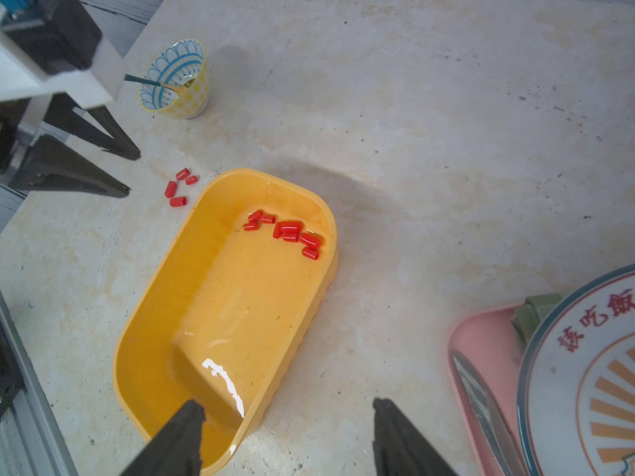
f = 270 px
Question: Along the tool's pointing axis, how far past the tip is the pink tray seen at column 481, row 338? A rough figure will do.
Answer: 4 inches

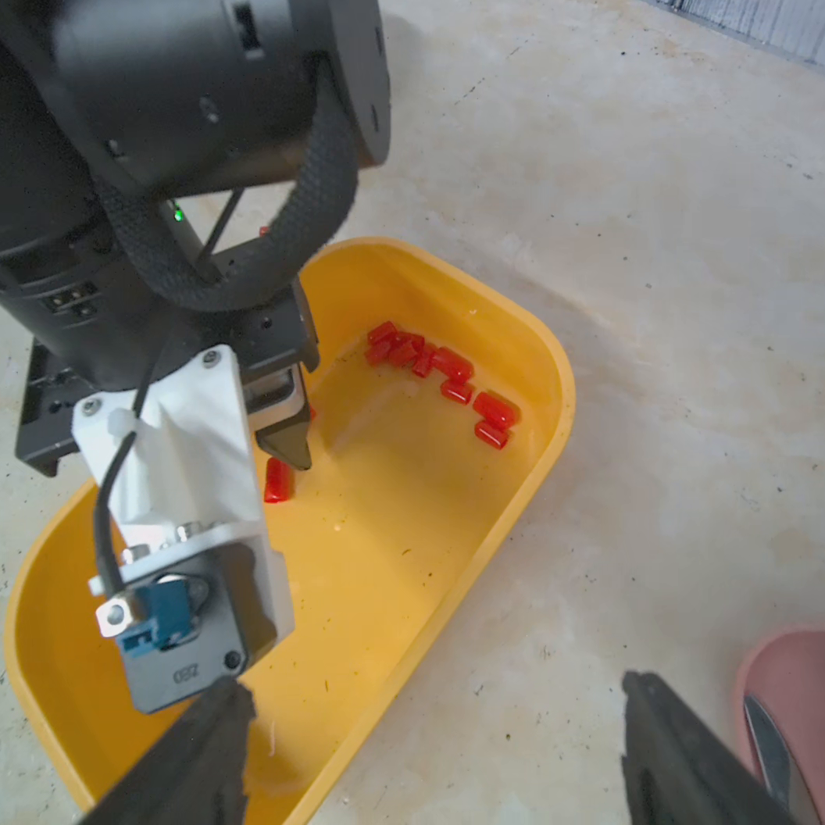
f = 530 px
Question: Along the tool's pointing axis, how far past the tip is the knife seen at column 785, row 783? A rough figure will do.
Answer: 2 inches

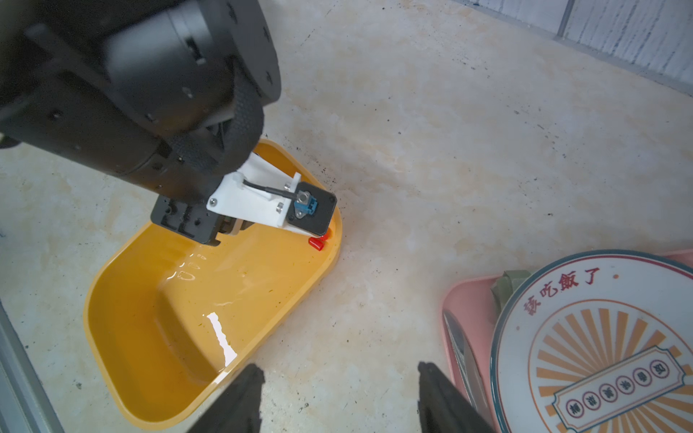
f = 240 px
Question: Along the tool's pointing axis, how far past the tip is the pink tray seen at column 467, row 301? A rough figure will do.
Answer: 5 inches

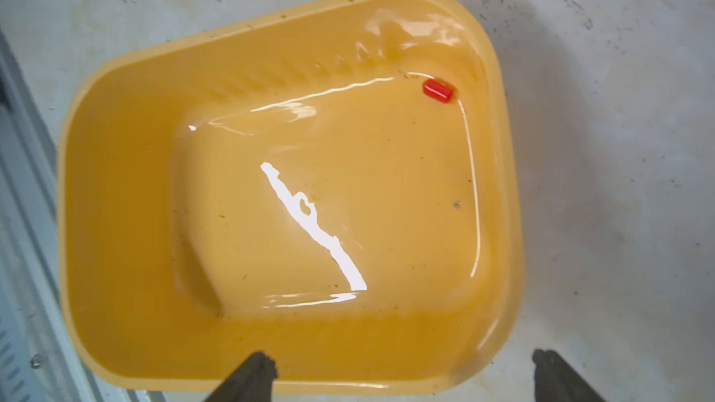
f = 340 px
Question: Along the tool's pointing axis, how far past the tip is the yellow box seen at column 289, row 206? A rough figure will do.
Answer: 5 inches

